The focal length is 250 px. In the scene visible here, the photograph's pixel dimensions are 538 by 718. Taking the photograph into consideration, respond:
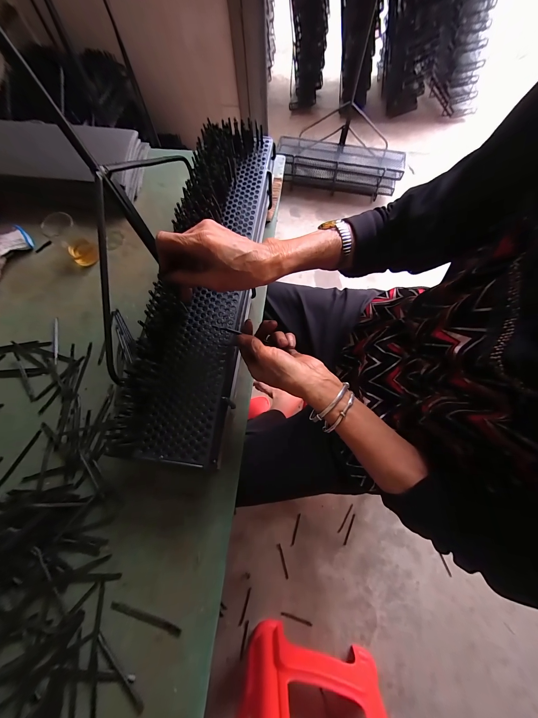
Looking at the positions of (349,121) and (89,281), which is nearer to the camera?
(89,281)

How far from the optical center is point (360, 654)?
0.755 meters

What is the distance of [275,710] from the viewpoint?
1.897ft

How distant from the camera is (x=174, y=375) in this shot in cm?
36.0

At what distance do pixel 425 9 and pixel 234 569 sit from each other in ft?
8.337

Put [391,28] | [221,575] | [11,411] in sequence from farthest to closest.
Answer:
[391,28] → [11,411] → [221,575]

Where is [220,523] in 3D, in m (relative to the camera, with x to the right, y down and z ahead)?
(-0.075, 0.254, 0.384)

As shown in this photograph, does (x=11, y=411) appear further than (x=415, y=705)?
No

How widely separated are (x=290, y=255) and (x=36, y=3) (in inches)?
53.06

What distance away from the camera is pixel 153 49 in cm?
103.9

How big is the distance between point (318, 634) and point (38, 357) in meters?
1.113

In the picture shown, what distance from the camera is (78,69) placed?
31.36 inches

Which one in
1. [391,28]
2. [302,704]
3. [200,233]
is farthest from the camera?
[391,28]

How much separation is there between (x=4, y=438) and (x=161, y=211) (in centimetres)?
54.2

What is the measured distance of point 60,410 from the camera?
435 millimetres

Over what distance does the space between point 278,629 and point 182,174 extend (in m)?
1.328

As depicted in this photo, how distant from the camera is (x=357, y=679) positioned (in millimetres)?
665

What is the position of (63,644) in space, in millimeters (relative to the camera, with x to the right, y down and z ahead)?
(-279, 386, 336)

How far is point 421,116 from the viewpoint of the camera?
152.9 centimetres

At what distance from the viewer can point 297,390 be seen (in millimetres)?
286

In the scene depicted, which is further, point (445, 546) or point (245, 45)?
point (245, 45)

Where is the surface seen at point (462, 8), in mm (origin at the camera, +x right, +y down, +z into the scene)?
(916, -1663, 1181)

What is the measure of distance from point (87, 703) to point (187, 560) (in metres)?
0.189
